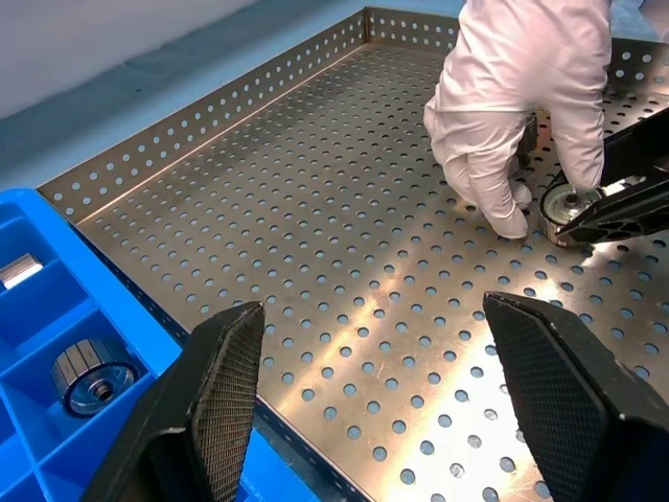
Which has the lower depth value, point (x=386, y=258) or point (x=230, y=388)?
point (x=230, y=388)

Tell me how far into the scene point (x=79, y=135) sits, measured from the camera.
42.5 centimetres

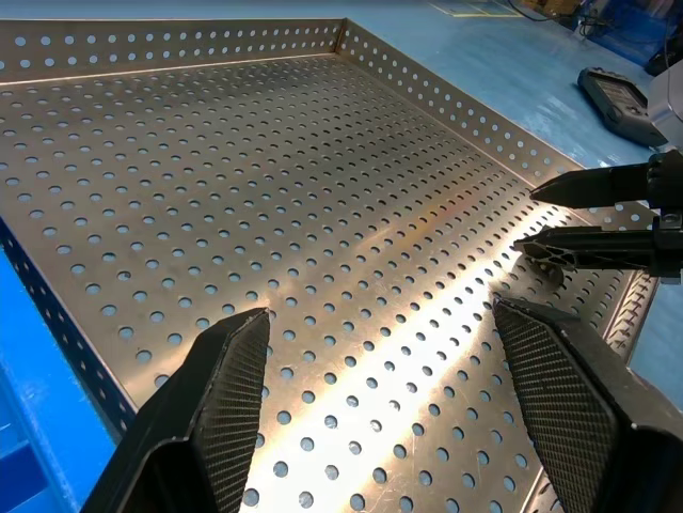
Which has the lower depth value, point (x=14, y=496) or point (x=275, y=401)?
point (x=14, y=496)

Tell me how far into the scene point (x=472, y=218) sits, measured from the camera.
33.6 centimetres

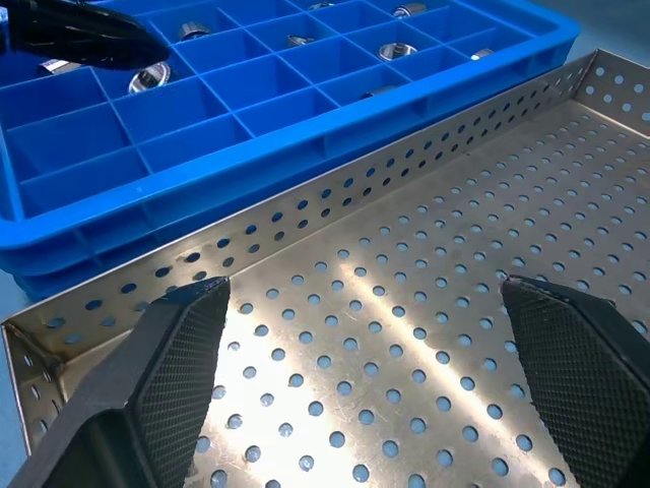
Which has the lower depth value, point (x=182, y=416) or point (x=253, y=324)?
point (x=182, y=416)

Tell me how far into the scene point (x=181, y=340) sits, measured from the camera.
7.1 centimetres

